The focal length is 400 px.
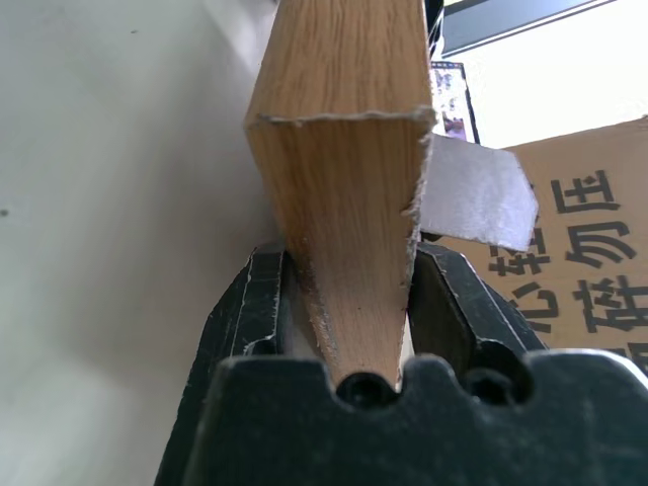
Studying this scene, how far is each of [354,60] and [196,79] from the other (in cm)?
8.5

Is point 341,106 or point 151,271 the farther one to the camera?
point 151,271

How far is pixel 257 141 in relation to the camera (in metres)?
0.066

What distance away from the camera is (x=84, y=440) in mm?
82

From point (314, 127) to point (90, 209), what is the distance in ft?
0.203

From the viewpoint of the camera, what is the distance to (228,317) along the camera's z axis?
0.073 metres

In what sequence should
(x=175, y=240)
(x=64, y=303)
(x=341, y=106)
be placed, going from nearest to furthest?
(x=341, y=106), (x=64, y=303), (x=175, y=240)

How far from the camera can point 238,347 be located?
65 mm

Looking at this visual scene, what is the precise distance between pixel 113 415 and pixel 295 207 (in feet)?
0.206

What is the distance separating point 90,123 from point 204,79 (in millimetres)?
54

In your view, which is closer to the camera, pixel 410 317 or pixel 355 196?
pixel 355 196

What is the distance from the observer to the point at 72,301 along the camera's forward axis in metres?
0.085

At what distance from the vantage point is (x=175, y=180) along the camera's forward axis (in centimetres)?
11.7

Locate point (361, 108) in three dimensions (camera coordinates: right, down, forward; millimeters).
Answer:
(7, -20, 61)

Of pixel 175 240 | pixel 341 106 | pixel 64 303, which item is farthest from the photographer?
pixel 175 240

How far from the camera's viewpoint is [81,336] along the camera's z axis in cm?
8.5

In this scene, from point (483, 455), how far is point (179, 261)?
88mm

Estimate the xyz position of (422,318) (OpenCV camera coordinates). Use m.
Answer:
(0.023, 0.017, 0.089)

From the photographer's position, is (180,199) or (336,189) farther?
(180,199)

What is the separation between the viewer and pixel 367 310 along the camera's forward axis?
10.2 cm

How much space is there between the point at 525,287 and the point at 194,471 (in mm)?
298

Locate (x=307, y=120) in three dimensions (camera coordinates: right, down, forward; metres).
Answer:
(-0.002, -0.019, 0.061)

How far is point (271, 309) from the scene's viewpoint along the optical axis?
0.235 feet
